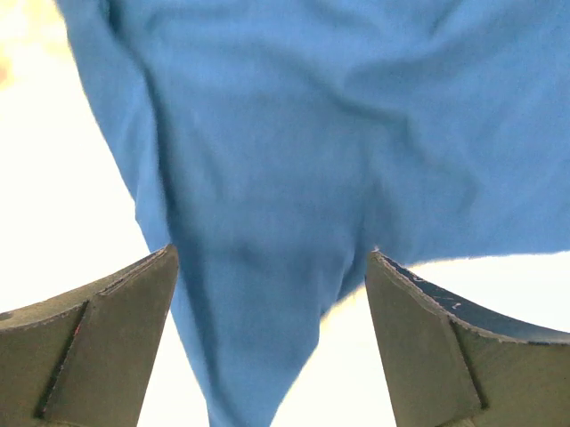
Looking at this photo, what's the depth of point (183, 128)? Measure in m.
0.217m
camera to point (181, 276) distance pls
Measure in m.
0.227m
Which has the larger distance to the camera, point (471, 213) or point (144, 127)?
point (471, 213)
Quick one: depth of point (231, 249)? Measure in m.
0.231m
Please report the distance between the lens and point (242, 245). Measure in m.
0.232m
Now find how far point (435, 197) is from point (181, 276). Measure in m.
0.185m
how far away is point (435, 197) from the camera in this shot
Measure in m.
0.249m
